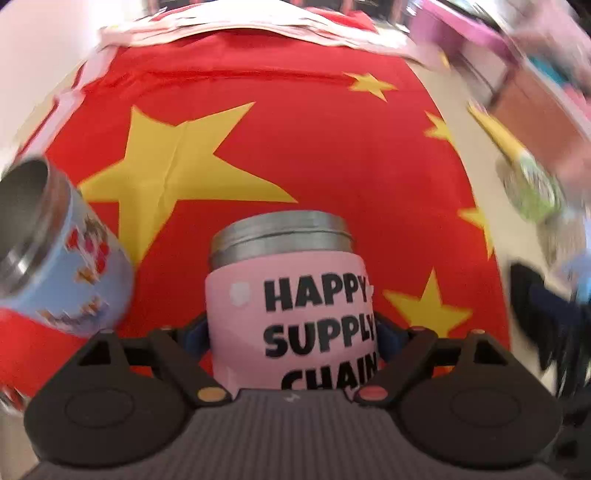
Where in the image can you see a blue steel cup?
[55,259]

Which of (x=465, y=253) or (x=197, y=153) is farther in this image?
(x=197, y=153)

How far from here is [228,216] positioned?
0.710ft

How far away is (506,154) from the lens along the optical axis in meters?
0.302

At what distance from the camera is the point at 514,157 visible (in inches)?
11.11

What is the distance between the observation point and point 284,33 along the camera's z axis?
38.6 centimetres

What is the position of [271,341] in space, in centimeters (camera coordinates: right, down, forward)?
(-0.8, 3.4, 9.5)

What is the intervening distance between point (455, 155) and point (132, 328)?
1.234 ft

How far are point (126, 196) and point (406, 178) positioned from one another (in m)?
0.272

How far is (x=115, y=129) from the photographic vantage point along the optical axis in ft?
0.878

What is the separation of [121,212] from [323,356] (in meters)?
0.215

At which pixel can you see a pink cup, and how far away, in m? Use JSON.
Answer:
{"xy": [296, 295], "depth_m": 0.098}

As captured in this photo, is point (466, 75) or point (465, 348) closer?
point (465, 348)

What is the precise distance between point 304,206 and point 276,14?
1.637ft

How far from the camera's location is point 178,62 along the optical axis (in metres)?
0.322

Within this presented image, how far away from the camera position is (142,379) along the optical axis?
0.191 ft

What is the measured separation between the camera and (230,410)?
0.176 ft

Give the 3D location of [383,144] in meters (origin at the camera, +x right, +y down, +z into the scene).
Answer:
(0.097, -0.111, 0.277)

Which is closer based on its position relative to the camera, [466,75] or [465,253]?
[465,253]

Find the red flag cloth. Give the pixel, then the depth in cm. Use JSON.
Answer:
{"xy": [314, 155], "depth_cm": 25.9}
